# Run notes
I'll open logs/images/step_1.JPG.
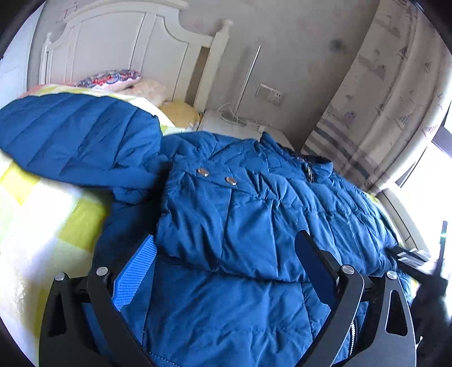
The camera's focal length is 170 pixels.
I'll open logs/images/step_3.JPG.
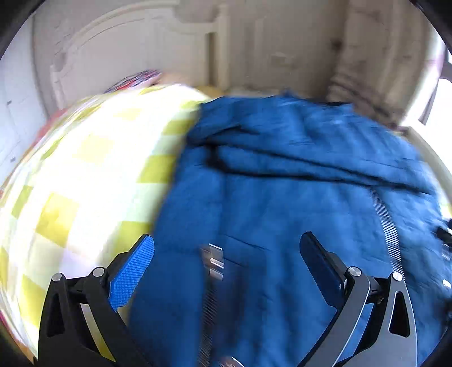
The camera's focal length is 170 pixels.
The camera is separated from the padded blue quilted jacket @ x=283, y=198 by 15.8 centimeters.
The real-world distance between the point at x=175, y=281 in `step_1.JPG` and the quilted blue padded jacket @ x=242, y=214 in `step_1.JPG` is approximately 8.0 centimeters.
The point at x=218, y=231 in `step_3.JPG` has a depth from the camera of 14.1 centimeters.
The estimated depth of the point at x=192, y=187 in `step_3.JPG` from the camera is 17.2 centimeters.
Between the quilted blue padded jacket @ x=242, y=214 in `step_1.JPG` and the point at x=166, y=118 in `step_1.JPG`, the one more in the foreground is the quilted blue padded jacket @ x=242, y=214 in `step_1.JPG`.
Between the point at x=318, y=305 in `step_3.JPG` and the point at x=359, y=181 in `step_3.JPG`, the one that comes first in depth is the point at x=318, y=305 in `step_3.JPG`.
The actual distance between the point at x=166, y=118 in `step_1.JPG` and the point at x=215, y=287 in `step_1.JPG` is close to 34.3 centimeters.
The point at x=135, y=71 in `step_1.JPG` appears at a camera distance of 73.3 centimeters.
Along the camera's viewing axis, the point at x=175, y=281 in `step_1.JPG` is 11.3 centimeters out.
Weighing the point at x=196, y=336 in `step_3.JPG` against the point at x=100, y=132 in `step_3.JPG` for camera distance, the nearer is the point at x=196, y=336 in `step_3.JPG`.
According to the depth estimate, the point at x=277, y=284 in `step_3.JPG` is 10.6 centimeters from the camera.
